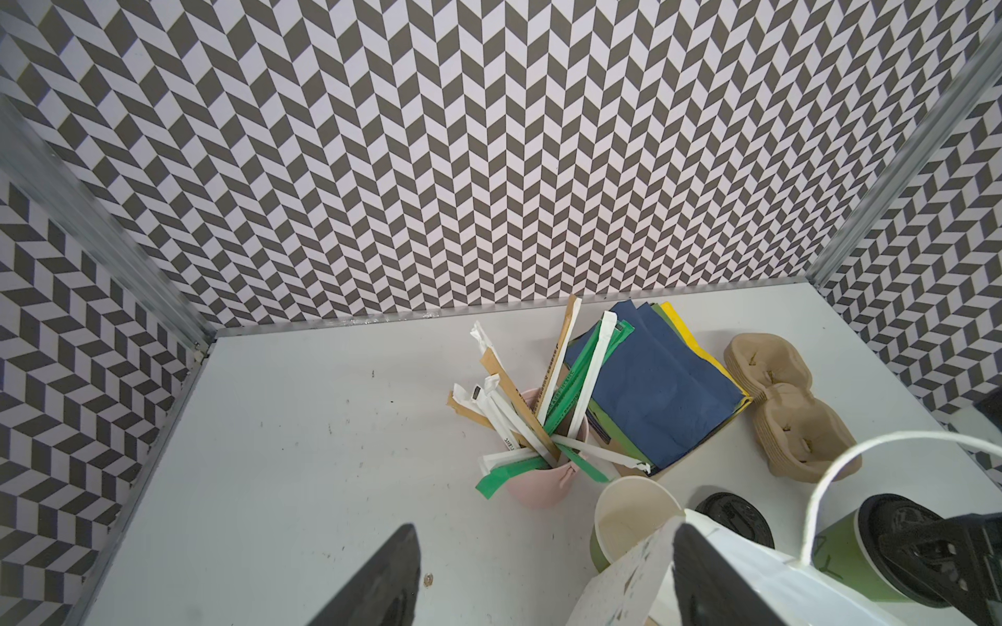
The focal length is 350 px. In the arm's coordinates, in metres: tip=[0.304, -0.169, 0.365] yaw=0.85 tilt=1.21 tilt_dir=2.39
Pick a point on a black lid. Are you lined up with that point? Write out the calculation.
Black lid: pixel (725, 507)
Going straight down, the gripper lands: below the picture
Gap right in the picture ≈ 0.260 m
Gap up in the picture ≈ 0.116 m
Picture right, in the arm's axes = (cos(yaw), sin(yaw)) = (cos(0.85), sin(0.85)) = (0.660, 0.751)
Picture up, in the arm's axes = (-sin(yaw), cos(yaw)) = (-0.751, 0.660)
Move = gap right * picture right + gap up * picture up = 0.260 * (0.660, 0.751) + 0.116 * (-0.751, 0.660) = (0.084, 0.272) m
Target = tip + move = (0.304, -0.169) + (0.084, 0.272) = (0.388, 0.103) m
Distance to move = sqrt(0.084^2 + 0.272^2) = 0.285 m
Lined up (within 0.02 m)? 0.285 >= 0.02, so no
